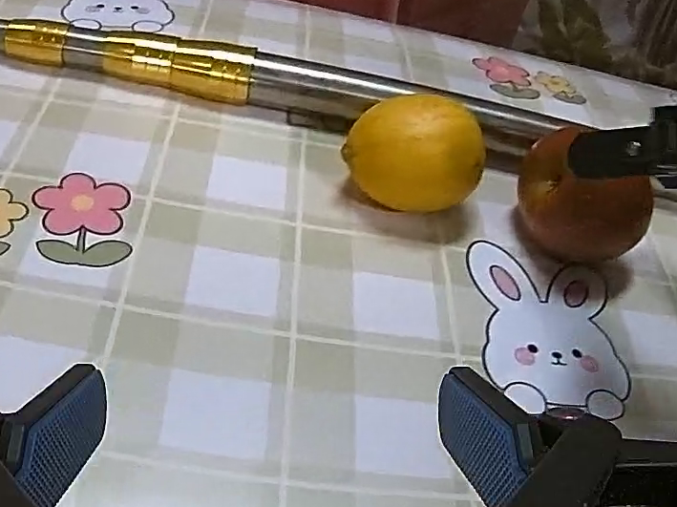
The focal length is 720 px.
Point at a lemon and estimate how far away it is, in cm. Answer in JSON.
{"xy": [412, 152], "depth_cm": 29.7}
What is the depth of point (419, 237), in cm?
31.7
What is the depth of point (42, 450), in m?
0.106
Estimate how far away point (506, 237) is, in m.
0.328
